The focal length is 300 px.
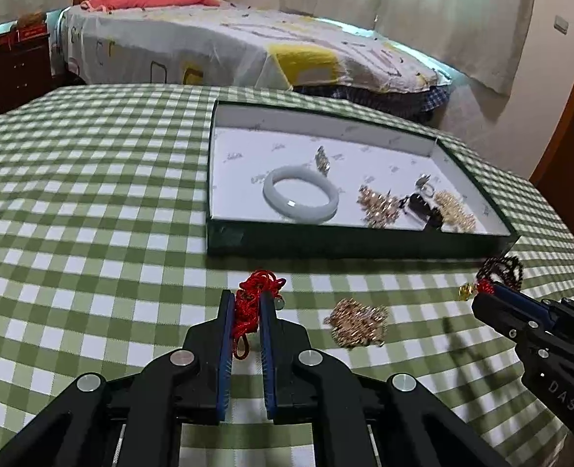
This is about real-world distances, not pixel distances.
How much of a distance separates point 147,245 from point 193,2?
7.111 ft

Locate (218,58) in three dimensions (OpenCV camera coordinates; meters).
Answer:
(-0.139, -0.378, 0.561)

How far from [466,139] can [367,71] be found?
3.677ft

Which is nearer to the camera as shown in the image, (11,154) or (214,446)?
(214,446)

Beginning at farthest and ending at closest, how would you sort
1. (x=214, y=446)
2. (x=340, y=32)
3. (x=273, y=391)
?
(x=340, y=32)
(x=214, y=446)
(x=273, y=391)

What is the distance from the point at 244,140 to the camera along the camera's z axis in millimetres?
326

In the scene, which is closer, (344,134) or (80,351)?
(80,351)

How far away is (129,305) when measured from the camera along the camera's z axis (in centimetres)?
16.0

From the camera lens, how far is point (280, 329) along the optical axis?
0.090 meters

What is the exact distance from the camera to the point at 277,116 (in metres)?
0.346

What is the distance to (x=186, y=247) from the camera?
0.203 metres

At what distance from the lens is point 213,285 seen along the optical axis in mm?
187

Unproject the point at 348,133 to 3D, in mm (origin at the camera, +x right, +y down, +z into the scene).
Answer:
(83, -130, 377)

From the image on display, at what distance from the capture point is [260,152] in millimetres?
314

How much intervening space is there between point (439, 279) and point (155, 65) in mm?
858

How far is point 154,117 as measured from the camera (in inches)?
13.18

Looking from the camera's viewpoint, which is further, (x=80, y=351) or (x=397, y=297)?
(x=397, y=297)

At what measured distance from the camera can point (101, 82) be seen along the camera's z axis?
39.46 inches

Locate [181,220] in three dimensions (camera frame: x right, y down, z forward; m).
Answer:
(-0.080, -0.010, 0.220)

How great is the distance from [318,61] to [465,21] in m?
1.285

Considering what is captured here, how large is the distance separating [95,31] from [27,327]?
1.419 m

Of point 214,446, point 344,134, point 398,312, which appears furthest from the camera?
point 344,134

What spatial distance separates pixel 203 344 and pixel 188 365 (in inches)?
0.49
